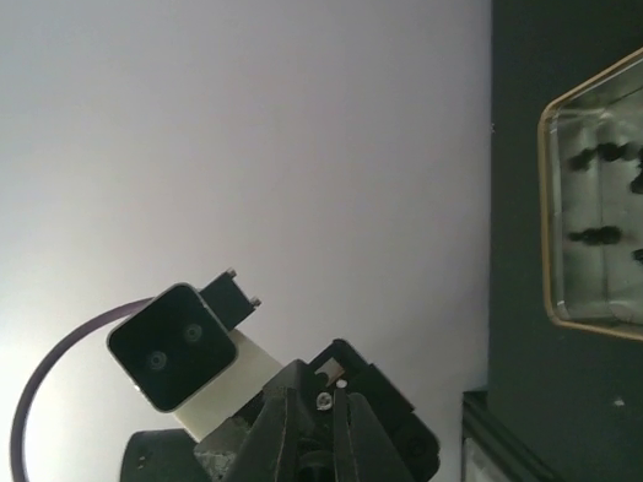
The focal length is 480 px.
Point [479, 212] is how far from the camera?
It's about 72.6 cm away.
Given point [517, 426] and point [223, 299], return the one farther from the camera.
Point [517, 426] is further away.
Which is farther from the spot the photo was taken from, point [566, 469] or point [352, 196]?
Point [352, 196], I'd say.
